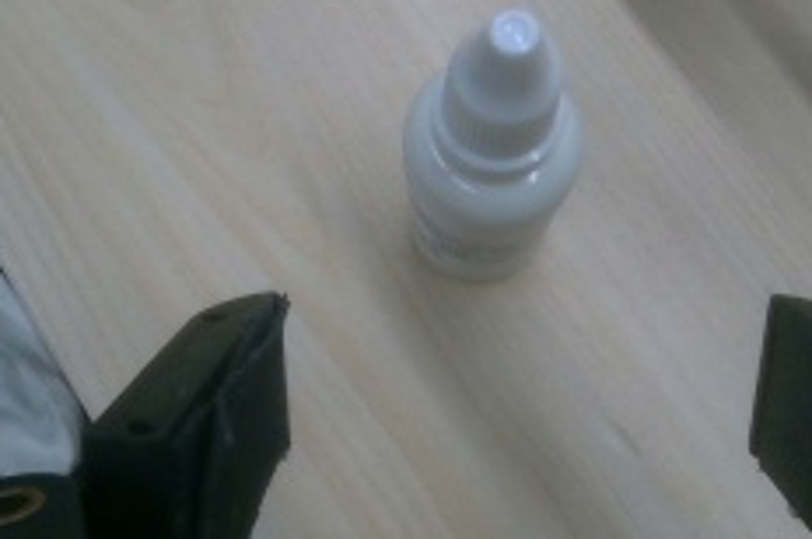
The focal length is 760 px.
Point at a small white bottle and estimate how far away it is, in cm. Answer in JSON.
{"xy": [495, 120], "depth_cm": 11.0}
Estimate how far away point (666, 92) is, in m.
0.183
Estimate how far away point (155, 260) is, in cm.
17.2
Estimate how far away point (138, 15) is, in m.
0.183
